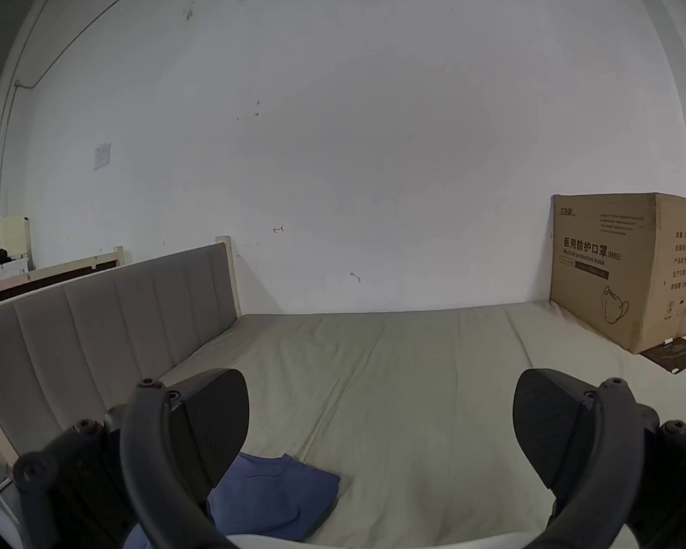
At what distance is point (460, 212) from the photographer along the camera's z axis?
40.91 inches

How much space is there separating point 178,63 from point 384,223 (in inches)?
59.24

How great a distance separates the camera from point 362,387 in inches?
26.19

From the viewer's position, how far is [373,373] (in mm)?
722

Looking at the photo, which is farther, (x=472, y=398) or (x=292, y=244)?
(x=292, y=244)

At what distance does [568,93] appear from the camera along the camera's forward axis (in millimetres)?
774

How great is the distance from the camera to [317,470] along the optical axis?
415 mm

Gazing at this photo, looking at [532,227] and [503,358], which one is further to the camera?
[532,227]

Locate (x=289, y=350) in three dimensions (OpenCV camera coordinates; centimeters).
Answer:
(-18.3, 25.8, 89.8)

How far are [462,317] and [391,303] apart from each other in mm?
316

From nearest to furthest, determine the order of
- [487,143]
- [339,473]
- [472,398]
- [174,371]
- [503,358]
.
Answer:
1. [339,473]
2. [472,398]
3. [503,358]
4. [174,371]
5. [487,143]

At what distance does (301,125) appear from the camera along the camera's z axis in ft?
3.466

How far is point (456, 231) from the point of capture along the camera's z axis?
1061 mm

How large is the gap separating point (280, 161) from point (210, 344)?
806 millimetres

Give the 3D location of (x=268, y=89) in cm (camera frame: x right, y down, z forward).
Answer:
(-37.3, -83.4, 103.5)

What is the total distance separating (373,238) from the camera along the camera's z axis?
1.125 metres

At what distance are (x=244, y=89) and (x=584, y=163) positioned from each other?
1.689 m

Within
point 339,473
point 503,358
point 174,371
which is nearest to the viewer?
point 339,473

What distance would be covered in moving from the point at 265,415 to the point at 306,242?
0.759 meters

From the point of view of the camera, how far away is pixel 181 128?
3.744ft

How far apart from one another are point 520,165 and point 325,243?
3.047 ft

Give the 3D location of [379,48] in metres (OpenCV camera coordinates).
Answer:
(0.126, -0.989, 0.911)

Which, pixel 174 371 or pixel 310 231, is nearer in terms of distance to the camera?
pixel 174 371
